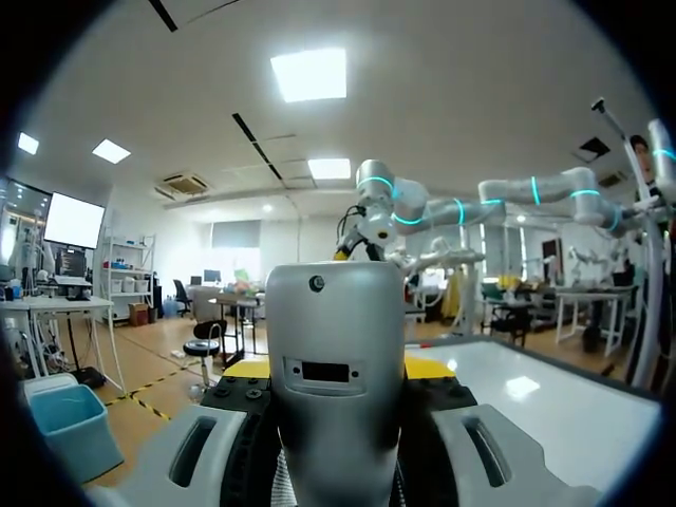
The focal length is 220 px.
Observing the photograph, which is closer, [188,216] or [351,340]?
[351,340]

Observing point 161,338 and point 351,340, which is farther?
point 161,338

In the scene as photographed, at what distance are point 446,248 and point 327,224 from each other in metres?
3.644

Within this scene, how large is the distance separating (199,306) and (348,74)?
4274 millimetres

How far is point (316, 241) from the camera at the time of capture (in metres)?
4.856

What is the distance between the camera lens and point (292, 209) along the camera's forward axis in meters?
4.661

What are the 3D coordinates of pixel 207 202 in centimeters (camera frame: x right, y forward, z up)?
(-277.7, 386.2, 121.1)

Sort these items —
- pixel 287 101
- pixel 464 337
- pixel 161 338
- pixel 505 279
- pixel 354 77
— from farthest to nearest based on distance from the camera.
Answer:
pixel 505 279 > pixel 161 338 > pixel 287 101 > pixel 354 77 > pixel 464 337

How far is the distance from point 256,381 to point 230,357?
8.185 ft

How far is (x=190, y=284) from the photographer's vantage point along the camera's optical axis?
452.4 centimetres

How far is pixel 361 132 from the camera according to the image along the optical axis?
231.2 cm

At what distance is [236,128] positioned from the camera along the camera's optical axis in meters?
2.017

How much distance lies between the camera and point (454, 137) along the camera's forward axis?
2183 mm

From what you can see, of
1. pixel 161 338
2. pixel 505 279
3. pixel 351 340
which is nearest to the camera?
pixel 351 340

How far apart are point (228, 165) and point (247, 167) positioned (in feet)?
1.005

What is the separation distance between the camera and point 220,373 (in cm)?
176.0

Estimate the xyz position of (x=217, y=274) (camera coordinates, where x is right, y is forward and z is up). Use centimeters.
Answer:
(-298.8, 470.1, -29.9)

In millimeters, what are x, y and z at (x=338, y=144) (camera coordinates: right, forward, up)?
(-62, 2562, 1485)

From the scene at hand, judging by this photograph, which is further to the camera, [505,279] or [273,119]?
[505,279]

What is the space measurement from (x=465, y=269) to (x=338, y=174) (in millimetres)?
2369

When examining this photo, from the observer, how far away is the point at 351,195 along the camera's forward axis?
4.104 metres

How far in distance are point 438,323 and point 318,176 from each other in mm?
3522

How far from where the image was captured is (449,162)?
2773 mm
